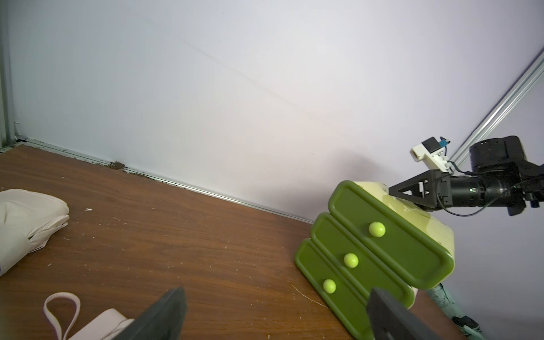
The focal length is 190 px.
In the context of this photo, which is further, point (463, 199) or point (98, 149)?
point (98, 149)

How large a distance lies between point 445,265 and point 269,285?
10.86 inches

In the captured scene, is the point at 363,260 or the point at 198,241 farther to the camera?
the point at 198,241

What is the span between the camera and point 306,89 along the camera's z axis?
47.7cm

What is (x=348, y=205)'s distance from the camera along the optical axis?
0.355 m

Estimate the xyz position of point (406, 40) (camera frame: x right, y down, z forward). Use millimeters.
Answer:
(336, -337, 478)

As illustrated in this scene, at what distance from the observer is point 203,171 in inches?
20.59

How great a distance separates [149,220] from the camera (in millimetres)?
362

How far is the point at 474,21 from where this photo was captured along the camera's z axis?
49.8 cm

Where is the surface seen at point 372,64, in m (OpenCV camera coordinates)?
(0.256, -0.286, 0.486)

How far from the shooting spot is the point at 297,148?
1.817 ft

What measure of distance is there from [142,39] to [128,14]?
0.036 m

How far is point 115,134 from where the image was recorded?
1.411 ft

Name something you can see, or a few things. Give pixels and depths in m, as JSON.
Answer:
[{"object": "knob", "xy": [350, 260], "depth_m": 0.344}]

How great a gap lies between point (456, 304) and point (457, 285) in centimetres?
5.5

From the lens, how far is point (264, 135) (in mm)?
513

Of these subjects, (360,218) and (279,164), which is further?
(279,164)

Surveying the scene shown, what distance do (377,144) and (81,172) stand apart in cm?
76.3
